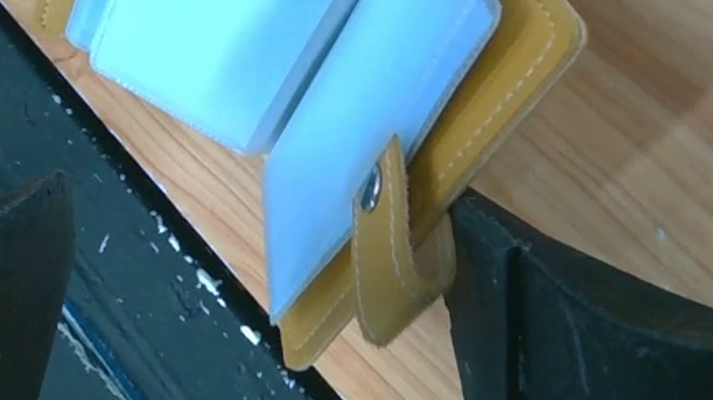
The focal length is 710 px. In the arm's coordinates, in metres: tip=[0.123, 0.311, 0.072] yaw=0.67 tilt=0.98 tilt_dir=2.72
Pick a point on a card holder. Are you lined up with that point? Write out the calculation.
Card holder: at (382, 277)
Going straight down, the gripper lands at: (313, 176)
Gap right in the image ≈ 0.033 m
Gap up in the image ≈ -0.012 m
Image right, in the arm's axes = (cos(yaw), sin(yaw)) = (cos(0.67), sin(0.67)) = (0.784, 0.621)
Image up, in the arm's axes = (-sin(yaw), cos(yaw)) = (-0.621, 0.784)
Move = gap right × image right + gap up × image up = 0.033 × (0.784, 0.621) + (-0.012) × (-0.621, 0.784) = (0.033, 0.011) m
New position = tip + move = (0.123, 0.311) + (0.033, 0.011) = (0.156, 0.322) m
Length of the move = √(0.033² + 0.011²) = 0.035 m
Lined up (within 0.02 m)? 0.035 ≥ 0.02, so no
